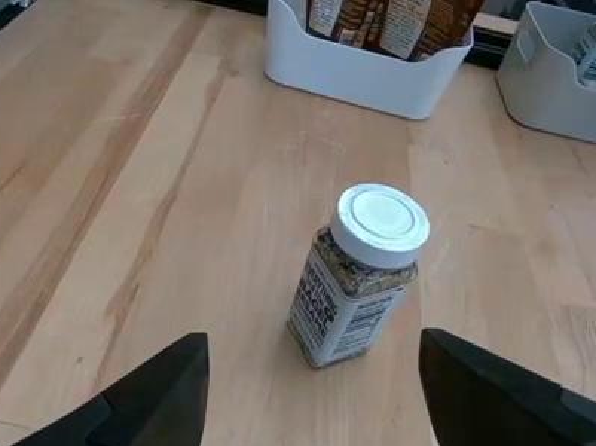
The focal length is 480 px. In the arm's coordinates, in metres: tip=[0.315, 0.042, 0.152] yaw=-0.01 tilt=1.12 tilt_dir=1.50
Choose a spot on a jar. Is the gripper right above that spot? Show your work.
Jar: pixel (360, 269)
Where the gripper would land: below the image
Gap right in the image: about 0.044 m
Gap up in the image: about 0.094 m
Image right, in the arm's axes = (cos(yaw), sin(yaw)) = (cos(-0.01), sin(-0.01)) = (1.000, -0.010)
Image up, in the arm's axes = (-sin(yaw), cos(yaw)) = (0.010, 1.000)
Move = gap right * image right + gap up * image up = 0.044 * (1.000, -0.010) + 0.094 * (0.010, 1.000) = (0.045, 0.094) m
New position = tip + move = (0.315, 0.042) + (0.045, 0.094) = (0.360, 0.136) m
Length of the move = sqrt(0.045^2 + 0.094^2) = 0.104 m
Lined up (within 0.02 m)? 0.104 >= 0.02, so no
